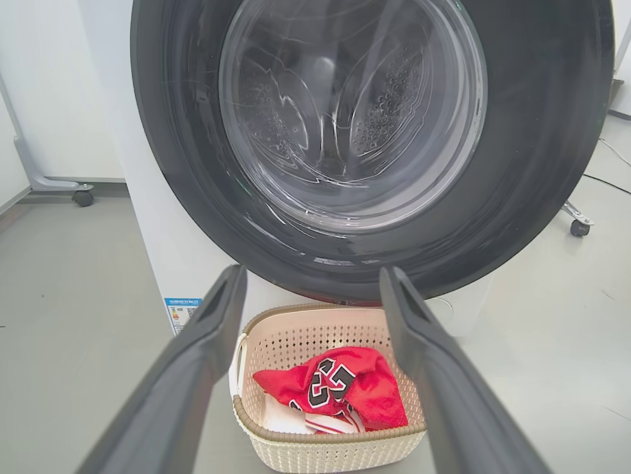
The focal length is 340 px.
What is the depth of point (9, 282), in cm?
79.1
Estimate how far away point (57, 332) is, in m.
0.673
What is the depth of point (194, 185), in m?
0.437
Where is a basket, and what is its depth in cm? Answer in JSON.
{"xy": [293, 332], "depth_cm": 58.1}
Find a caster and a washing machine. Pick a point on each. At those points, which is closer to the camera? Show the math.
Caster: at (83, 198), depth ≈ 115.0 cm
Washing machine: at (354, 119), depth ≈ 46.4 cm
Compare the depths: 46.4 < 115.0
Closer: washing machine
